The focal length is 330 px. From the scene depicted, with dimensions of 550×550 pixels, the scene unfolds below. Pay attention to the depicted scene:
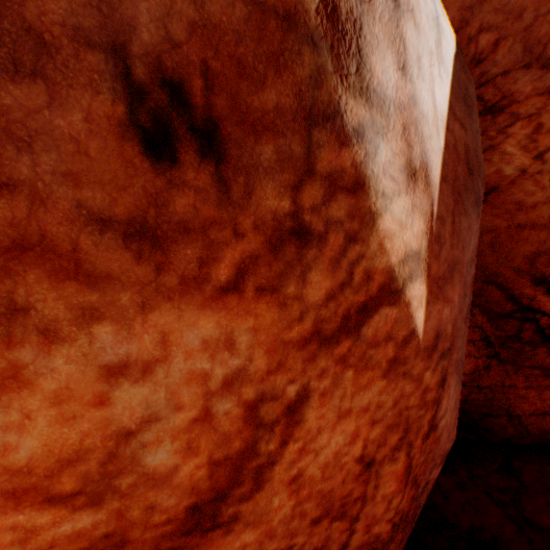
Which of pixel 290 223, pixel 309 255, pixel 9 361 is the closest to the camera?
pixel 9 361

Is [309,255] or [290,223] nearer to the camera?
[290,223]

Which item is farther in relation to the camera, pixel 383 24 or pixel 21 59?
pixel 383 24

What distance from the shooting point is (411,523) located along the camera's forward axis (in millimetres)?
3689

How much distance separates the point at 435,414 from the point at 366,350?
1.55 meters

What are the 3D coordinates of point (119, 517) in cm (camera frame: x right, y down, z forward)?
(-81, 127, 166)

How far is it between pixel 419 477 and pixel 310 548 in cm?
150

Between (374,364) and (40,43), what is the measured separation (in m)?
2.46

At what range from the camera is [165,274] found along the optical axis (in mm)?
1516

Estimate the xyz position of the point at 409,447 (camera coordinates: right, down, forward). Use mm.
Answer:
(1257, 1613, 2993)

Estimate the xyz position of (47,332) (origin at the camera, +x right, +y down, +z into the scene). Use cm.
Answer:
(-91, 24, 132)

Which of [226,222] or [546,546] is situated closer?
[226,222]

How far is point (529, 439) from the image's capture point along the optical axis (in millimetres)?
7273

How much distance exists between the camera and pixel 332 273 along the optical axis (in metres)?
2.04

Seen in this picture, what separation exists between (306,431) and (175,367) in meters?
1.13

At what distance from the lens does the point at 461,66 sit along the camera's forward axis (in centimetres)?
353

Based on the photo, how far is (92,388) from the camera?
1.46 metres

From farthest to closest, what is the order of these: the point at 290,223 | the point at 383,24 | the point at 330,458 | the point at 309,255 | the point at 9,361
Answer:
the point at 330,458, the point at 383,24, the point at 309,255, the point at 290,223, the point at 9,361

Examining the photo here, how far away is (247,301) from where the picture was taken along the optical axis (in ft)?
5.81

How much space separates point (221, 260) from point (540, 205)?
6299 mm

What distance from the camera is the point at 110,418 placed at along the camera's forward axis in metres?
1.53

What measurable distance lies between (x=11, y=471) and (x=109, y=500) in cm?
49

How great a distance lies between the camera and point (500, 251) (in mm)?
6352
